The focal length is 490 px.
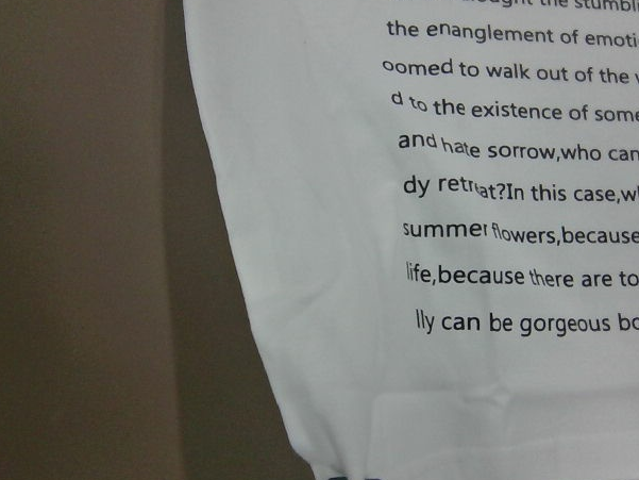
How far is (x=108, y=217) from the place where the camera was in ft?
0.78

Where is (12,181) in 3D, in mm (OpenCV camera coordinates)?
(-146, -28, 236)

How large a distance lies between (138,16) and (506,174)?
0.21 meters

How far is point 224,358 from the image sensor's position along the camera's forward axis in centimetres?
23.2

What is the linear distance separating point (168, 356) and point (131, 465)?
0.05m

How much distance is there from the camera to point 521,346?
235mm

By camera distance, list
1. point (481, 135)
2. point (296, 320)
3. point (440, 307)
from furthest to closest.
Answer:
point (481, 135) → point (440, 307) → point (296, 320)

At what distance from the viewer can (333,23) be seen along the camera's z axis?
0.857 feet

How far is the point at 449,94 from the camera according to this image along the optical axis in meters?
0.26

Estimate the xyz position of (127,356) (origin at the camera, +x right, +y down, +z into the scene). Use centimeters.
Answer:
(-8.9, 5.3, 22.8)

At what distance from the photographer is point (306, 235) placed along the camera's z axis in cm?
22.8

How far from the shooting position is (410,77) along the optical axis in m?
0.26

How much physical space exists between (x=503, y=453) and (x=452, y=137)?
0.508 feet

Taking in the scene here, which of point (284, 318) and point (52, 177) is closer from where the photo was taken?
point (284, 318)

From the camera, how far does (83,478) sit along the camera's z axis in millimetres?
217

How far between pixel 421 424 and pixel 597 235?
134 millimetres

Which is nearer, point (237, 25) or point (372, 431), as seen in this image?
point (372, 431)

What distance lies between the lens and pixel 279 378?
0.664ft

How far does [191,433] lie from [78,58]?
0.631ft

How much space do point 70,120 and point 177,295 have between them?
0.10 metres

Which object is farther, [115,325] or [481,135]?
[481,135]

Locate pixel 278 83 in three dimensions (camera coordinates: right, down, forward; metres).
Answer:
(-0.021, -0.079, 0.251)

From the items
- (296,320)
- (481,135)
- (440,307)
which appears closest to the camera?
(296,320)
